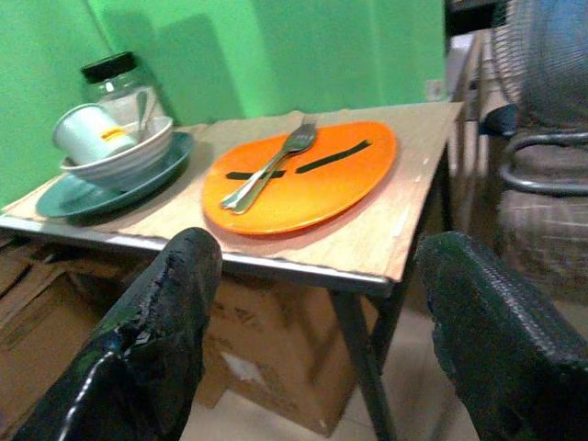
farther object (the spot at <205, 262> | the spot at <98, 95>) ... the spot at <98, 95>
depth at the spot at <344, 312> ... 0.378 m
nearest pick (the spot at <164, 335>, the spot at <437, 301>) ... the spot at <164, 335>
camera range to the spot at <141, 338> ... 0.060 m
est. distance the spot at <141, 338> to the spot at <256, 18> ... 0.574 m
